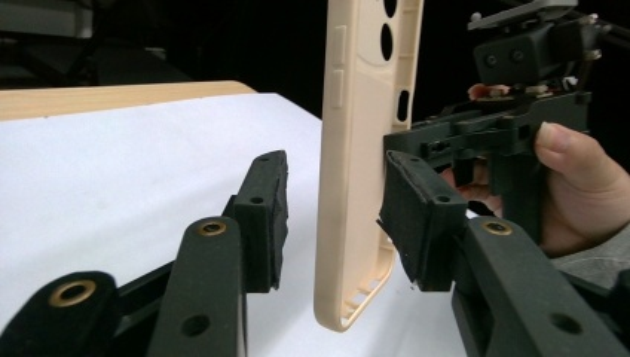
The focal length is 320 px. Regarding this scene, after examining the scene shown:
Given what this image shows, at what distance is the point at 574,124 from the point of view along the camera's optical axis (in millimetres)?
192

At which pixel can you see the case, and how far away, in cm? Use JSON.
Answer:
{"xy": [364, 149], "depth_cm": 15.3}

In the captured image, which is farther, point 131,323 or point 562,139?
point 562,139

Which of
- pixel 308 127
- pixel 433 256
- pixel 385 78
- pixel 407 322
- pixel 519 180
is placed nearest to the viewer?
pixel 433 256

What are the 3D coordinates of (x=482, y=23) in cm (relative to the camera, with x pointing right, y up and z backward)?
(11.1, 10.3, -21.2)

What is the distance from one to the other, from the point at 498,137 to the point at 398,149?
5.6 centimetres

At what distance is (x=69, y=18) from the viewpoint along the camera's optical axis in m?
1.346

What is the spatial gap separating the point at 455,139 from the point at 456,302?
0.390 feet

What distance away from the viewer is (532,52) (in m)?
0.191

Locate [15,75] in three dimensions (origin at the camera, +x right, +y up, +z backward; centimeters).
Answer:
(-131.4, 45.5, -140.8)

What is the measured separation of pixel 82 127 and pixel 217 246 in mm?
353

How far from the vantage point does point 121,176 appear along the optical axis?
298 millimetres

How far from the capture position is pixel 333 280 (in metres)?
0.128

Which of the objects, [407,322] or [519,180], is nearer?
[519,180]

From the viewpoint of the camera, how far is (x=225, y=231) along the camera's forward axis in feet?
0.240

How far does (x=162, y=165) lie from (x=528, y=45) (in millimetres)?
325

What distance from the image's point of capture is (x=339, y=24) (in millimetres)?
111

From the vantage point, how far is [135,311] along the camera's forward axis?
0.212 ft
